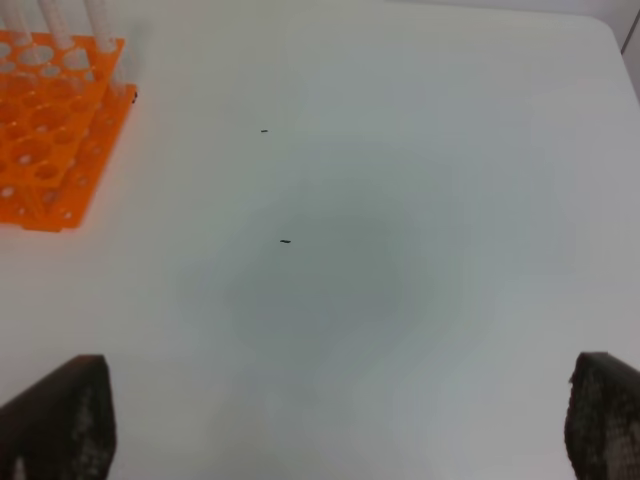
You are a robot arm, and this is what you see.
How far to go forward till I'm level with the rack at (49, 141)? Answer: 31.5 centimetres.
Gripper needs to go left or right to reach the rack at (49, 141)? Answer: Left.
